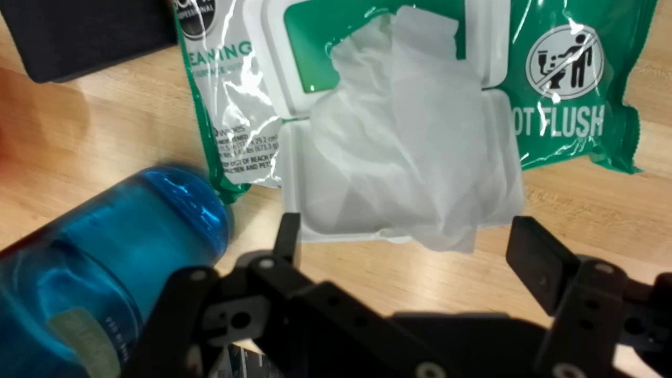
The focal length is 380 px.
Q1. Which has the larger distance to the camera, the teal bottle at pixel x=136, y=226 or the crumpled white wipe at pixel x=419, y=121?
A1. teal bottle

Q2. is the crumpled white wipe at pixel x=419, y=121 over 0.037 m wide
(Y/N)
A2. Y

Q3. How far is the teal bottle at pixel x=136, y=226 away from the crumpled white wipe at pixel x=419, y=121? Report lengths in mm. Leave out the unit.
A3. 173

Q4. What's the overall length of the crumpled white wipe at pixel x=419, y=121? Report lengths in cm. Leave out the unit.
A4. 10.1

